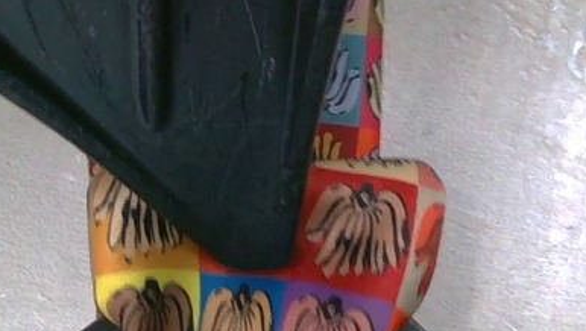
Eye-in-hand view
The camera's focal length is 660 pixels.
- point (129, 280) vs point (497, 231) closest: Point (129, 280)
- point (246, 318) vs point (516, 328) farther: Point (516, 328)
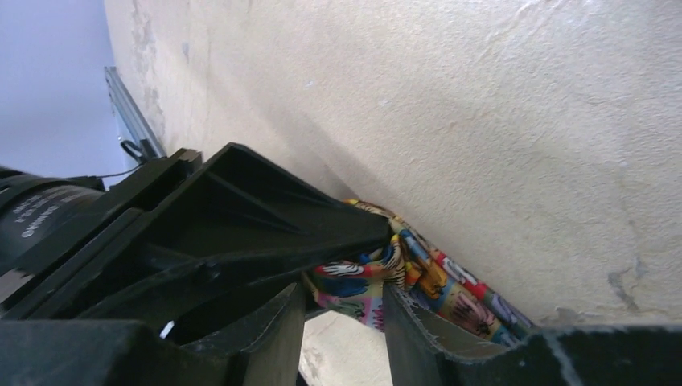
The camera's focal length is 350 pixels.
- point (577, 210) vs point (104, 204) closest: Point (577, 210)
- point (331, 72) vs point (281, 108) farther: Point (281, 108)
